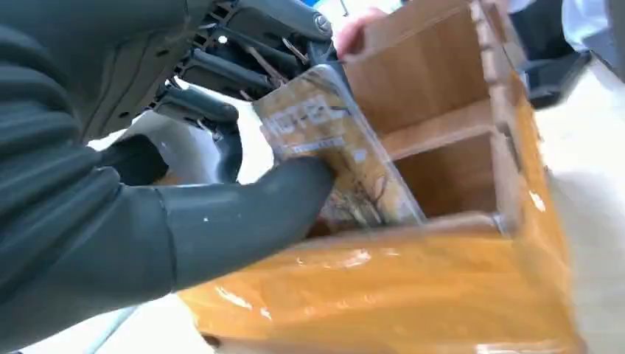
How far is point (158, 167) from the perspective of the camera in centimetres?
70.0

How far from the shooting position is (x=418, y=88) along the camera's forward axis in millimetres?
194

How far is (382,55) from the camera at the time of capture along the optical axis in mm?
191

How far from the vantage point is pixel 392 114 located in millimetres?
208

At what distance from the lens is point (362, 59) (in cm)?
19.6

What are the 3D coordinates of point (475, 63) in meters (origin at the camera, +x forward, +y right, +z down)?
(0.178, 0.088, -0.067)

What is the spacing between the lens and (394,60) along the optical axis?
0.624 feet

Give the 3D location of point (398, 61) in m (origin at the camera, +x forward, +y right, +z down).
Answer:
(0.190, 0.047, -0.073)

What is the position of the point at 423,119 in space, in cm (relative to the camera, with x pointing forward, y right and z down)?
(20.3, 6.6, -4.0)

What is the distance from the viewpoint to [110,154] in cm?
62.9

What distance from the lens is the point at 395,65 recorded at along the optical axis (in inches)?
7.53

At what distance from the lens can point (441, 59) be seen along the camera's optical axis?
0.598 feet

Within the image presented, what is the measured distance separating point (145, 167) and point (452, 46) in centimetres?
67.1
